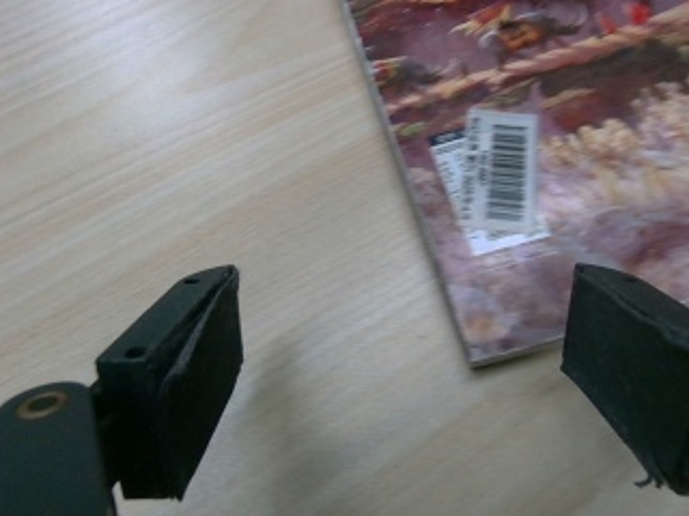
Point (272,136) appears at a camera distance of 14.9 centimeters.
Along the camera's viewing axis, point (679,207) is 11.9 centimeters out.
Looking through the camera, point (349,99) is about 15.3 centimeters away.
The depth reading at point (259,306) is 12.4 centimeters.
